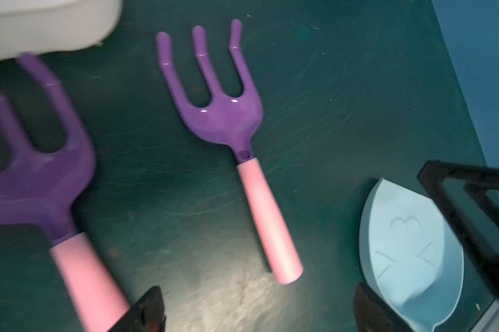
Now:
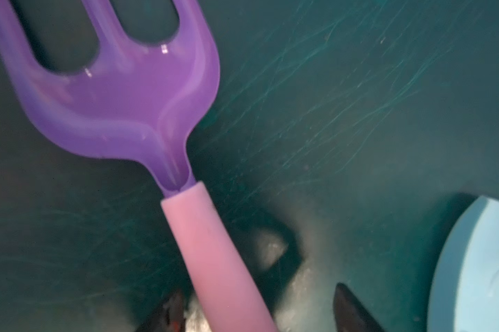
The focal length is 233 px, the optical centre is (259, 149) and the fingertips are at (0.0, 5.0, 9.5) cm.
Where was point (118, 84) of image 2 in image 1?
[218, 111]
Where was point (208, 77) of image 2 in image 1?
[257, 112]
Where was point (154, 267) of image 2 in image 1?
[227, 201]
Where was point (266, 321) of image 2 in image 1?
[287, 232]
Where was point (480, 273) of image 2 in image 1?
[384, 220]
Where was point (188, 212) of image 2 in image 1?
[251, 170]
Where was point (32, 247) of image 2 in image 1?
[176, 183]
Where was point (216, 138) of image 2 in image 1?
[256, 140]
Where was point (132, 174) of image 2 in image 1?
[221, 154]
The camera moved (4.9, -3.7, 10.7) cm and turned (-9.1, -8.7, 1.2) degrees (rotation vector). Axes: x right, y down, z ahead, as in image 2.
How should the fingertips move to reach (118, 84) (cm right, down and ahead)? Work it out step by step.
Match in image 1: (218, 111)
Lens distortion: small
Corrected for the turn = (218, 111) rotated by (9.1, 8.7, -1.2) degrees = (252, 73)
Parallax in x = 252 - 118 = 134 px
Pixels from centre = 252 - 259 = -7 px
Depth = (focal length * move right - pixels from centre * move ahead) / parallax = (233 * 4.9 - (-7) * 10.7) / 134 = (1141.7 - (-74.9)) / 134 = 1216.6 / 134 = 9.1 cm
Right of the camera = (x - centre x) * depth / focal length = (118 - 259) * 9.1 / 233 = -5.5 cm
Down from the camera = (y - centre y) * depth / focal length = (84 - 149) * 9.1 / 233 = -2.5 cm
From the fingertips = (right, down, depth) - fingertips = (-5.5, -2.5, 9.1) - (0.0, 5.0, 9.5) = (-5.5, -7.5, -0.4) cm
If I closed now, would that point be between the fingertips? no
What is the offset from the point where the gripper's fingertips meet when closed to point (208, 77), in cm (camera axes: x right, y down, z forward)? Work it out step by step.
Match in image 1: (257, 112)
Lens distortion: small
Corrected for the turn = (257, 112) rotated by (9.1, 8.7, -1.2) degrees = (292, 72)
Parallax in x = 292 - 208 = 84 px
Pixels from centre = 292 - 259 = 33 px
Depth = (focal length * move right - pixels from centre * move ahead) / parallax = (233 * 4.9 - 33 * 10.7) / 84 = (1141.7 - 353.1) / 84 = 788.6 / 84 = 9.4 cm
Right of the camera ~ -2.1 cm
Down from the camera ~ -2.7 cm
From the fingertips = (right, down, depth) - fingertips = (-2.1, -2.7, 9.4) - (0.0, 5.0, 9.5) = (-2.1, -7.7, -0.1) cm
If I closed now, would that point be between the fingertips? no
